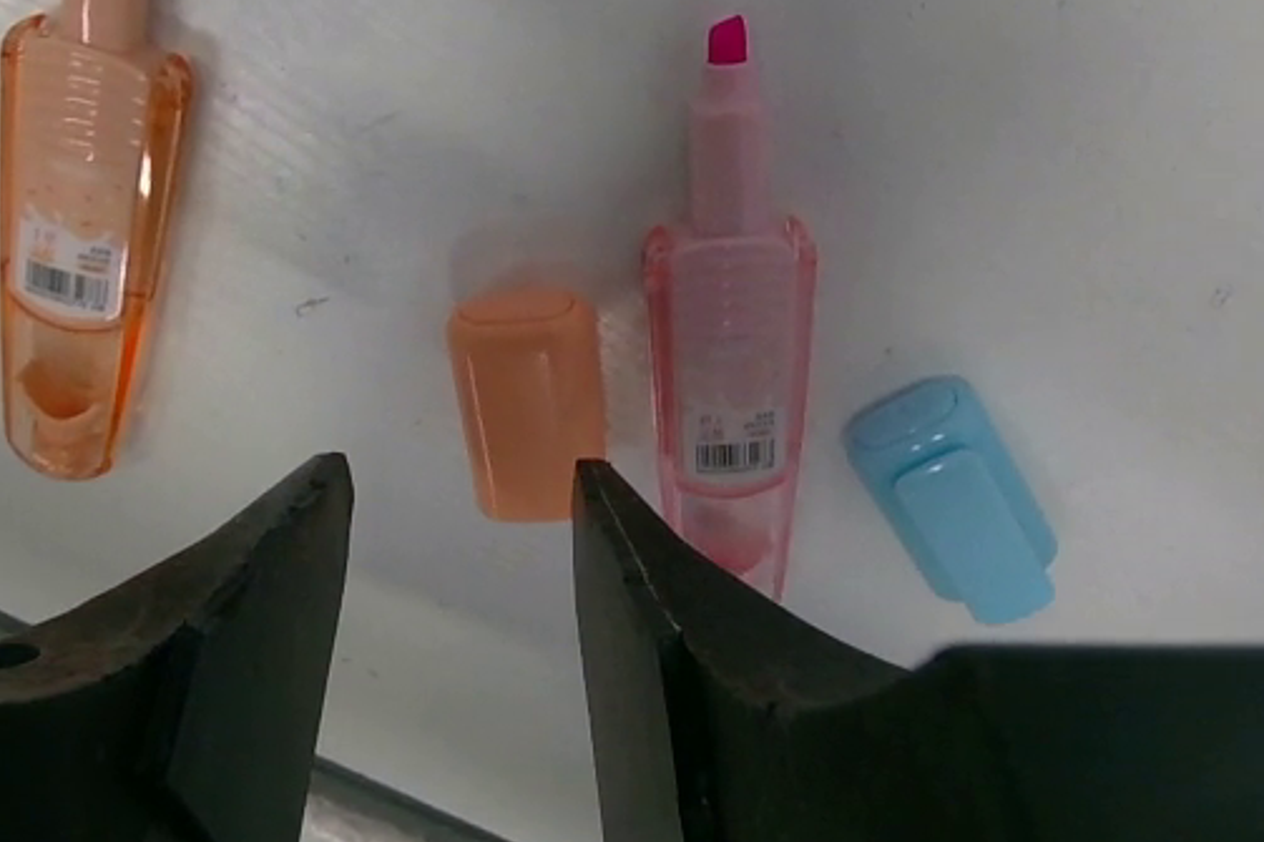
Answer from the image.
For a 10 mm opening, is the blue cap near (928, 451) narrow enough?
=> no
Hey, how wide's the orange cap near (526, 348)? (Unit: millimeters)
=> 23 mm
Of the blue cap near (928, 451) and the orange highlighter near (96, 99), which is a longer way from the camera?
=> the blue cap
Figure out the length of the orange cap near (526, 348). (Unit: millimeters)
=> 40 mm
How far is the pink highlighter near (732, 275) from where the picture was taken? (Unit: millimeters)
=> 152 mm
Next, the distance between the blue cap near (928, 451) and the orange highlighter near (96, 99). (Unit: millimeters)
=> 143 mm
